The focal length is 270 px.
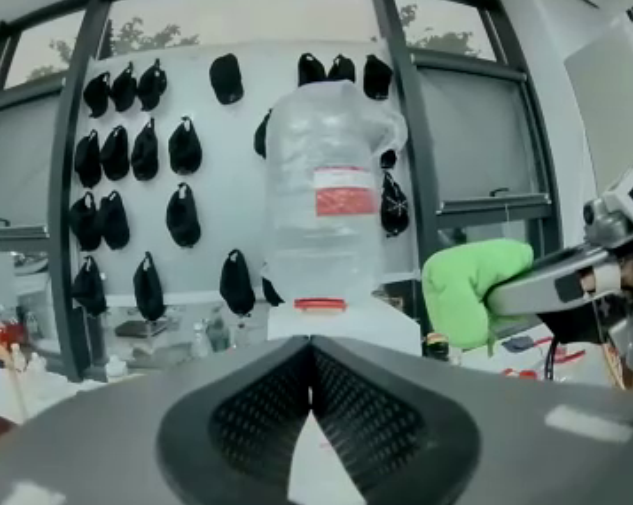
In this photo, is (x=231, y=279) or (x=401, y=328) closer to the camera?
(x=401, y=328)

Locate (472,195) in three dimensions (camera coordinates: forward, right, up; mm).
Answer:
(1190, 768, 257)

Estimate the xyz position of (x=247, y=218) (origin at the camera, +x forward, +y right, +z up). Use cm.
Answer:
(109.8, -29.3, 13.8)

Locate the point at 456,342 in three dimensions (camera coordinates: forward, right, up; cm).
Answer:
(20.7, 11.4, -7.7)

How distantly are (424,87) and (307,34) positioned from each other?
2.179 ft

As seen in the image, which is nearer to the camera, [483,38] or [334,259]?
[334,259]

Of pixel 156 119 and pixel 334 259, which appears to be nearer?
pixel 334 259

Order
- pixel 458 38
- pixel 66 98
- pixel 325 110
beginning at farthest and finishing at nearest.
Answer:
pixel 458 38 > pixel 66 98 > pixel 325 110

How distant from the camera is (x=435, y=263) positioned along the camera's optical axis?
214 millimetres

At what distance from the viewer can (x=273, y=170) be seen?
1.762ft

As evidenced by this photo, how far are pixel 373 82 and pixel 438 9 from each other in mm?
859

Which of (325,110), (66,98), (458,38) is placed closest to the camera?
(325,110)

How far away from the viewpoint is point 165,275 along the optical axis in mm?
1072

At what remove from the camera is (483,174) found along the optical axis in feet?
3.92

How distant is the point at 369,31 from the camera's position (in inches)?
44.02

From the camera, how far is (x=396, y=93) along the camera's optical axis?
1125 millimetres

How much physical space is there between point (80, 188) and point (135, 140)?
357mm

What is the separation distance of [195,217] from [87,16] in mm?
1363

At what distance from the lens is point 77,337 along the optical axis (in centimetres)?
96.7

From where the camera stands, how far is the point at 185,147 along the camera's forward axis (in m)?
1.00

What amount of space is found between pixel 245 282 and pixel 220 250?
0.580 feet

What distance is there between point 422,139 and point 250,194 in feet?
2.67

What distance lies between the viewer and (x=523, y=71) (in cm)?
117.5
